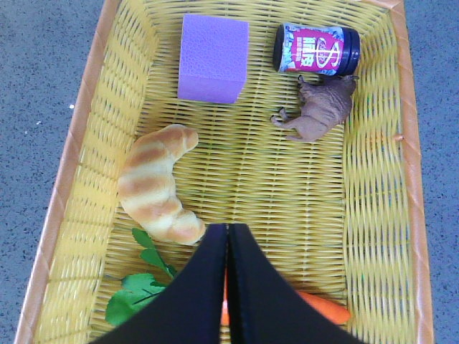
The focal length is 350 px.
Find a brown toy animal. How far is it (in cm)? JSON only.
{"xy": [327, 107], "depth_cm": 34.6}
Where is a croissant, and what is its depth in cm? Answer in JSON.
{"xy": [148, 200], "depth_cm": 29.6}
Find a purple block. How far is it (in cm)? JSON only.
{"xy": [214, 49], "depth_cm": 31.7}
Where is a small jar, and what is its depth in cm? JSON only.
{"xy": [324, 50], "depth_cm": 35.0}
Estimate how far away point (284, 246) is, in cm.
33.2
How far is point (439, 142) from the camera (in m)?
0.39
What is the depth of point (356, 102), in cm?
37.0
